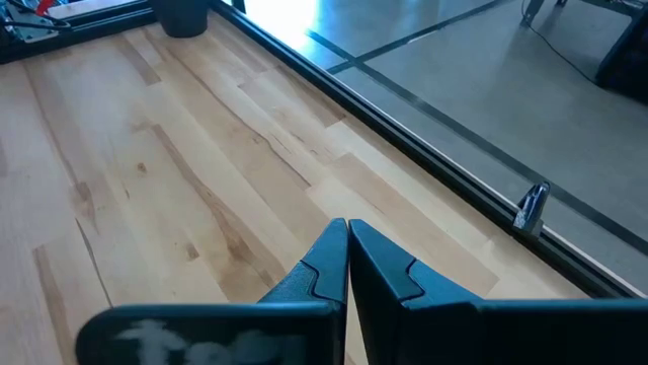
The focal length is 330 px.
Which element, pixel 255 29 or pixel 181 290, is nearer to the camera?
pixel 181 290

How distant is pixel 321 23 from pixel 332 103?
7.590 feet

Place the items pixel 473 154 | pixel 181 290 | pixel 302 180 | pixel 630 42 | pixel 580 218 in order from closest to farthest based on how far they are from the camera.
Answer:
pixel 181 290 < pixel 302 180 < pixel 580 218 < pixel 473 154 < pixel 630 42

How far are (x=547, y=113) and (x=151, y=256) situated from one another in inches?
84.48

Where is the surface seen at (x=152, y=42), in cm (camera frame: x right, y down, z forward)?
(-31.6, -25.7, 60.5)

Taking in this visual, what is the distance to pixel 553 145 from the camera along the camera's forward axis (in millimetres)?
1675

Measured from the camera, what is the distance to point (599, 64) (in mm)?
2159

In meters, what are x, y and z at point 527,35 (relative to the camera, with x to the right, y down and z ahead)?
(1.525, -1.073, 2.409)

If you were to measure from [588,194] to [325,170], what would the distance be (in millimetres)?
1610

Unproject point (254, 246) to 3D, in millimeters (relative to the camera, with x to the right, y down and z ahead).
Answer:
(-71, 69, 343)

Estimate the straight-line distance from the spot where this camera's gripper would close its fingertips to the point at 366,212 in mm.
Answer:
268

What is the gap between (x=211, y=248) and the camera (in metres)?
0.340

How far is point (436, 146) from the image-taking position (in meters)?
1.664

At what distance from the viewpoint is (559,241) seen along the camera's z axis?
0.334m

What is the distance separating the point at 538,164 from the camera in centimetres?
158.6

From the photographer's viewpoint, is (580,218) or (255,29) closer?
(255,29)

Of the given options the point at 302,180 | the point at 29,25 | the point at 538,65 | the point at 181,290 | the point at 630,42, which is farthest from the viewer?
the point at 538,65

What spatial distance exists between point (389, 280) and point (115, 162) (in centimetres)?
44.3

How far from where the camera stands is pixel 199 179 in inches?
15.65

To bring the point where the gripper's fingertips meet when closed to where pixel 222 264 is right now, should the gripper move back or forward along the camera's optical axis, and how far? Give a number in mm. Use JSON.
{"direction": "forward", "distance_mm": 220}

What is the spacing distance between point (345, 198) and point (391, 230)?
0.065m

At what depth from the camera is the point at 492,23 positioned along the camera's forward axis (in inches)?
99.53

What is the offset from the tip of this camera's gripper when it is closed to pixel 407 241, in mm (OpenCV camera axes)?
(81, 47, 242)

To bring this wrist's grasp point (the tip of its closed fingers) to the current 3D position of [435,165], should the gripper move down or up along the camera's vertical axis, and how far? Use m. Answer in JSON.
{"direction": "up", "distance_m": 0.037}

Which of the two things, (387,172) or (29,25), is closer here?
(387,172)

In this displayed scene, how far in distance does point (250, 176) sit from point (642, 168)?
2.023m

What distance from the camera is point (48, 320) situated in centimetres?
28.9
